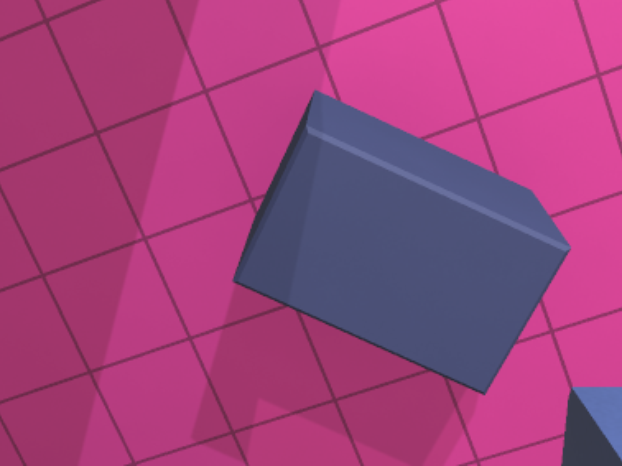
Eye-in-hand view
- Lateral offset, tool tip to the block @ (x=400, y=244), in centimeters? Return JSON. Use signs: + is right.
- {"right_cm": 3.4}
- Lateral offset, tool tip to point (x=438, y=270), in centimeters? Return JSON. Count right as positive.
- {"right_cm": 4.2}
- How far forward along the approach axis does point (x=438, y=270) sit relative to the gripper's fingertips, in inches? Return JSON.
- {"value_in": 3.0}
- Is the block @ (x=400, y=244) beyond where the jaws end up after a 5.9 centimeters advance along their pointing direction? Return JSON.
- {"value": true}
